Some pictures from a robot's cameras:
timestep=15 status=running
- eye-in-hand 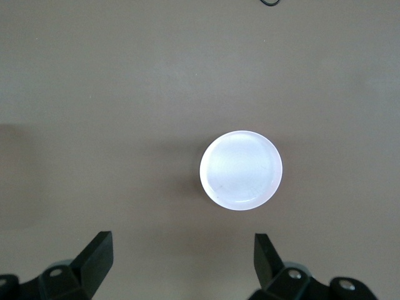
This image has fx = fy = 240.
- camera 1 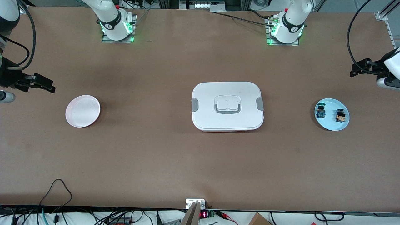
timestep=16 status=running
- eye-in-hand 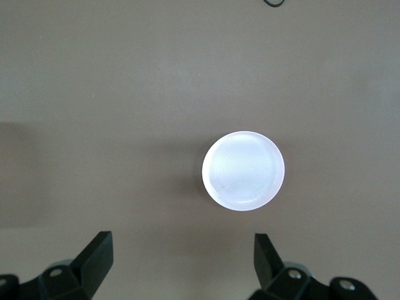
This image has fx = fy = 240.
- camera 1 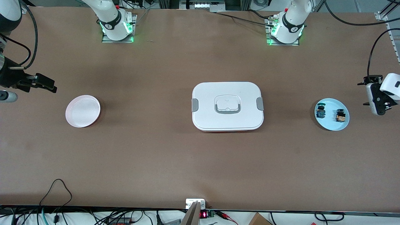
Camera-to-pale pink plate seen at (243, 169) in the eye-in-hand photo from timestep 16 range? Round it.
56 cm

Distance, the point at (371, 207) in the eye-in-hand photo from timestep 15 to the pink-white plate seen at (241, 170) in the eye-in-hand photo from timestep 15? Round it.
33 cm

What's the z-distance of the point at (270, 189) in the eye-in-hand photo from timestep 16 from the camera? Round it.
56 cm

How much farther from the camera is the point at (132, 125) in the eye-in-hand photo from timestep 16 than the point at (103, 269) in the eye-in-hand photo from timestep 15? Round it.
41 cm

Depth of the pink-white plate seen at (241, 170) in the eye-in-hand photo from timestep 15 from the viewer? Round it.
56 cm

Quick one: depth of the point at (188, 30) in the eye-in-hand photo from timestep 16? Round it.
51 cm

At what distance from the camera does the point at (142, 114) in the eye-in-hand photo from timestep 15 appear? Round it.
54 cm

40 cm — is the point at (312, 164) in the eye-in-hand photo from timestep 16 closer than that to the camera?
no

